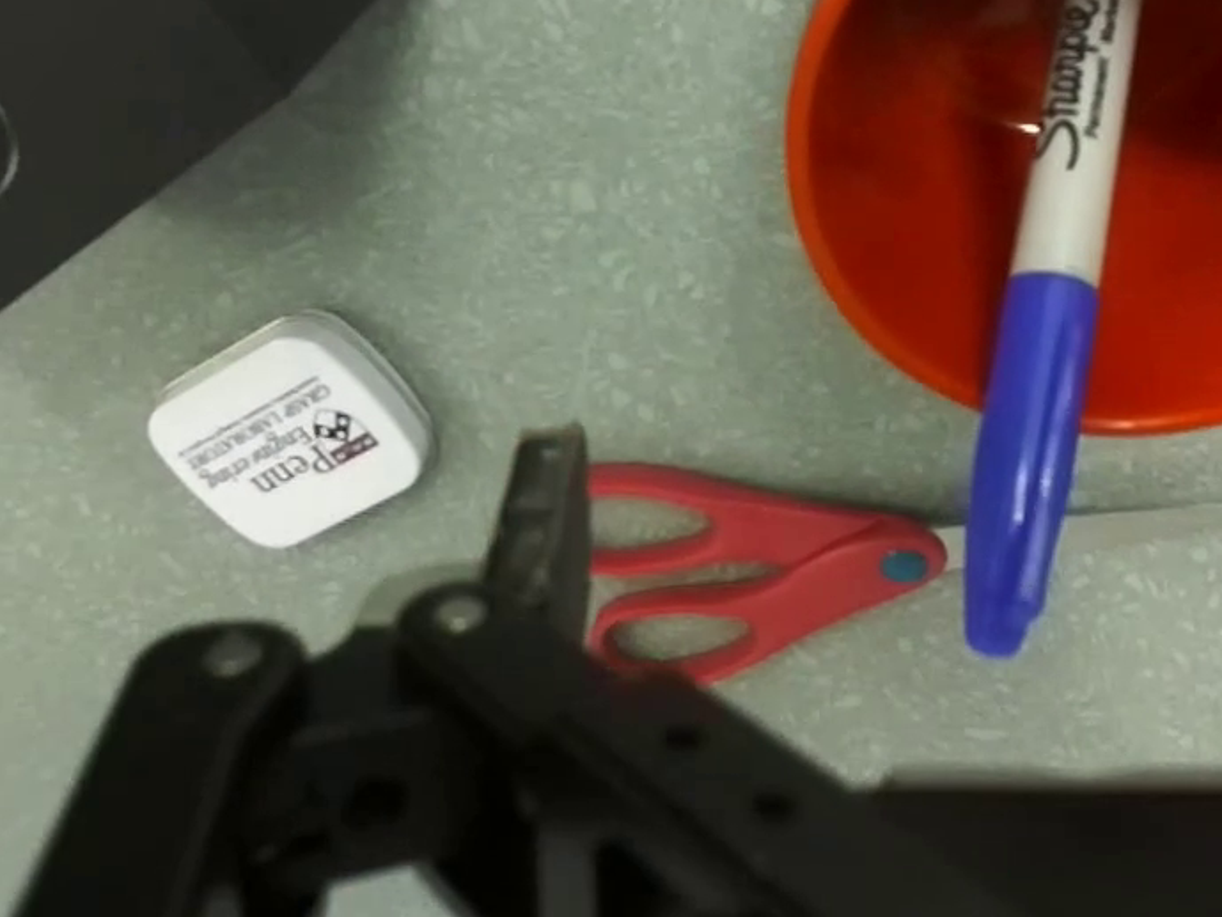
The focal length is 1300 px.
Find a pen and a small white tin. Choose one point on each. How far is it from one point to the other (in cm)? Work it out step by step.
Pen: at (1040, 438), depth ≈ 17.0 cm
Small white tin: at (293, 435), depth ≈ 30.3 cm
Difference in the image plane ≈ 13.7 cm
Depth difference = 30.3 - 17.0 = 13.3 cm
Total distance = √(difference in the image plane² + depth difference²) = √(13.7² + 13.3²) = 19.1 cm
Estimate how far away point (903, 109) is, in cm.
21.9
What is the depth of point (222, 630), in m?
0.110
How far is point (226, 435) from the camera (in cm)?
30.6
